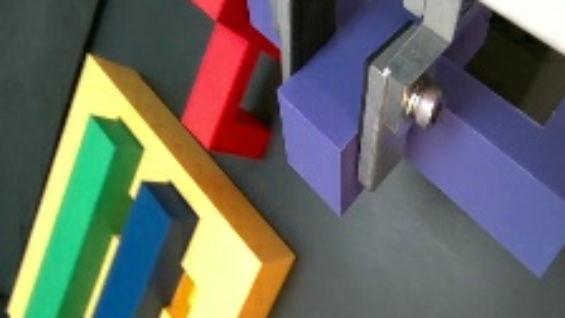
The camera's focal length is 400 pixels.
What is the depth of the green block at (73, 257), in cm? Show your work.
Physical span ≈ 4.6 cm
Edge pixels: (45, 248), (98, 265)
Apparent span = √((98 - 45)² + (265 - 248)²) = 56 px
Depth = focal length · physical span / apparent span = 400 · 4.6 / 56 = 32.9 cm
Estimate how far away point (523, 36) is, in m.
0.248
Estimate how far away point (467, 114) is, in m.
0.138
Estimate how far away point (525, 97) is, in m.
0.252
